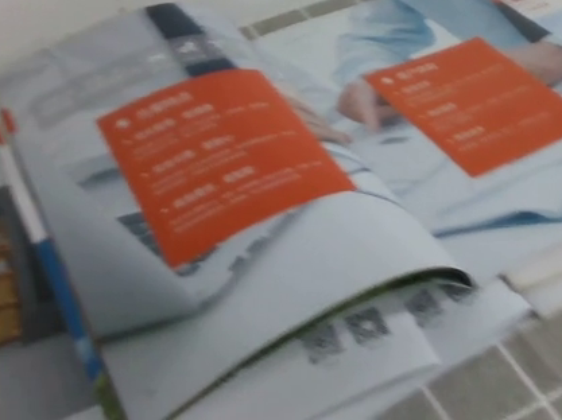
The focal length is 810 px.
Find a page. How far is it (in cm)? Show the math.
Position in the image: (221, 164)
Endpoints: (60, 252), (334, 129)
Size in pixels = sqrt((334 - 60)^2 + (252 - 129)^2) = 300 px
Actual size ≈ 16.5 cm
Depth = focal length * actual size / size in pixels = 810 * 16.5 / 300 = 44.5 cm
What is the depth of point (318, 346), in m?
0.413
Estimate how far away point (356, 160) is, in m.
0.473
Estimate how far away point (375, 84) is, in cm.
57.8
